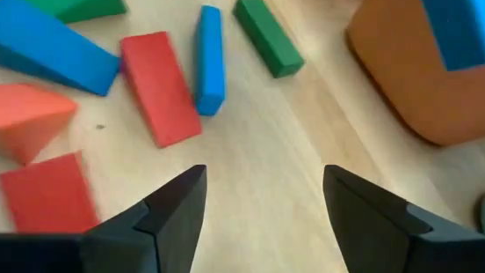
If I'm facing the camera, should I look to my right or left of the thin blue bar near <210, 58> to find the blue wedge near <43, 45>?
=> right
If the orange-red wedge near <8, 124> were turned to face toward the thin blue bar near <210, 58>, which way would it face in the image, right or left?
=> right
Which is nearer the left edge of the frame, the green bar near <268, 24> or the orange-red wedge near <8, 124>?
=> the orange-red wedge
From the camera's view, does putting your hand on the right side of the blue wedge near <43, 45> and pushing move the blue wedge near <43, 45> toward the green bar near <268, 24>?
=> no
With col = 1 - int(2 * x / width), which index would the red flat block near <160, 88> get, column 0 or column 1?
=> column 1
